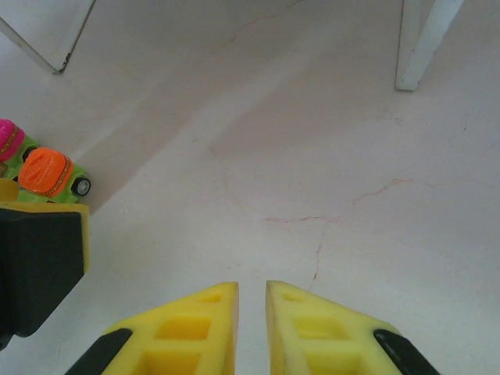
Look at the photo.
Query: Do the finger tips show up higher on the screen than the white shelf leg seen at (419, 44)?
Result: No.
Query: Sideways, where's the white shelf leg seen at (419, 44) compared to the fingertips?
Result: 0.090 m right.
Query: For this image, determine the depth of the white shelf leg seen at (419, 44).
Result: 0.165 m.
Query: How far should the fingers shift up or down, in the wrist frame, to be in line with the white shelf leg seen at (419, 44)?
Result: 0.067 m up.
